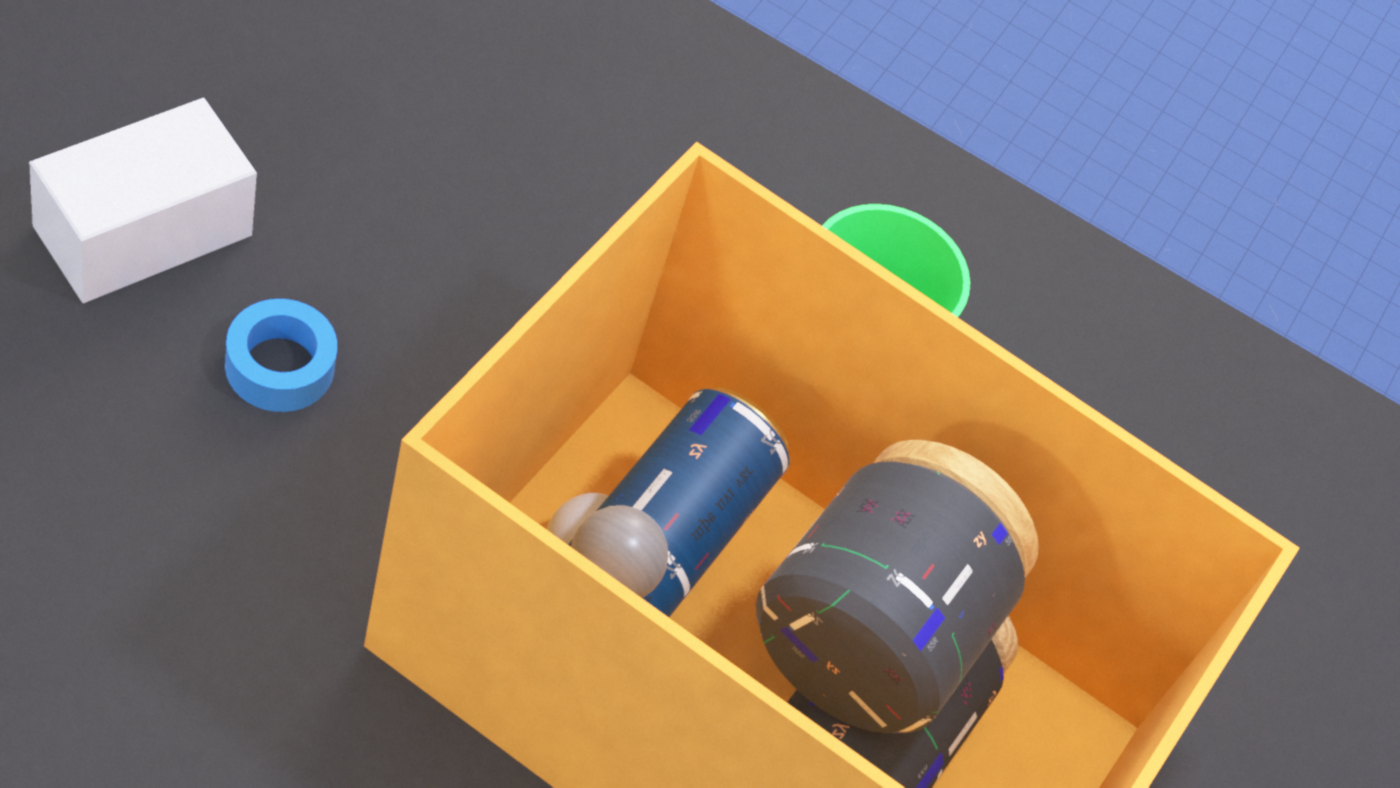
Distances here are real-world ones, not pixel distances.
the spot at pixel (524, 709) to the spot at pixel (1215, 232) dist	51.4 in
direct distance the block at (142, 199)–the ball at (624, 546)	11.8 in
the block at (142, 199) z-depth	42.3 in
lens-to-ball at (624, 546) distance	37.0 in
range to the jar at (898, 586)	36.1 in
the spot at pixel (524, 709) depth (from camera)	38.5 in
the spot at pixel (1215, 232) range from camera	84.1 in
